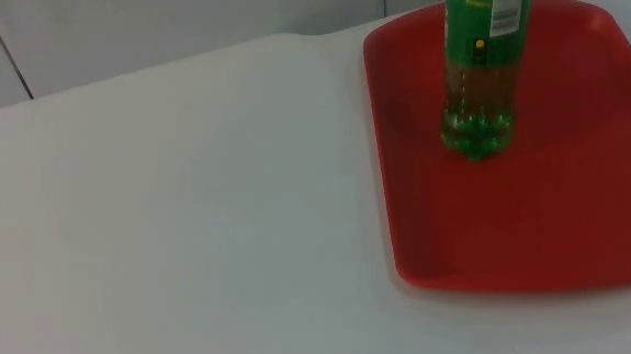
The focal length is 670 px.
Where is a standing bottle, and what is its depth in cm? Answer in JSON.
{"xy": [480, 76], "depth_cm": 52.0}
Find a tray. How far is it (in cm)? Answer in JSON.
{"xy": [571, 218], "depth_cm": 53.1}
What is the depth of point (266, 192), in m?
0.58
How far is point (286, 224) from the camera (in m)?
0.55
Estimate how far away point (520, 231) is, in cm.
52.6
